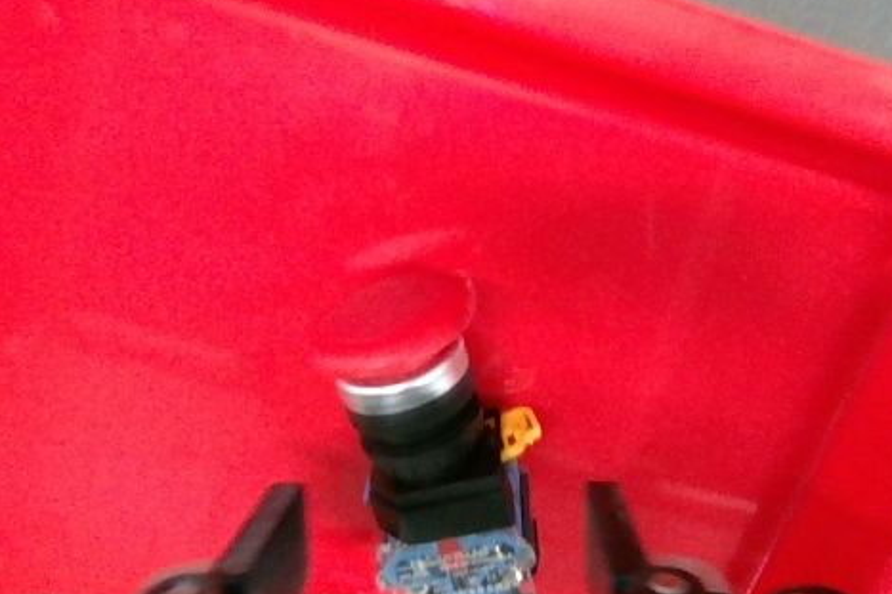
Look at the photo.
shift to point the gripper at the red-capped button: Left by 0 inches / up by 2 inches.
